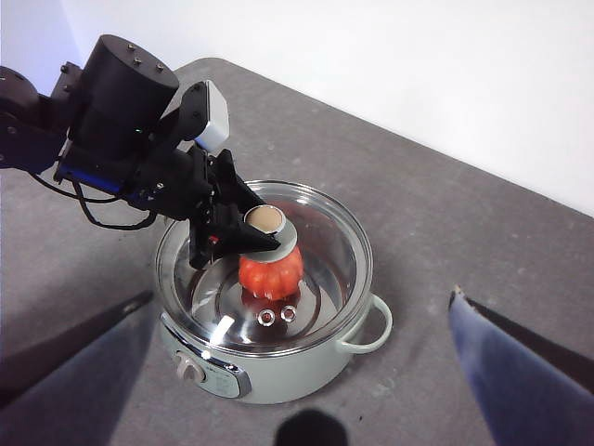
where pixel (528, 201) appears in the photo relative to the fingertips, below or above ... above
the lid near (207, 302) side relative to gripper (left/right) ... left
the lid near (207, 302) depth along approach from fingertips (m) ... 0.354
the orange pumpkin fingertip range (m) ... 0.366
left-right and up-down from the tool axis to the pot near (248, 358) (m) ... left 0.052, down 0.188
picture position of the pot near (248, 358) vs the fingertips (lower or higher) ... lower
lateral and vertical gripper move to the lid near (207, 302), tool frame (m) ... left 0.125, down 0.223
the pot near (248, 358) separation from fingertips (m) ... 0.282
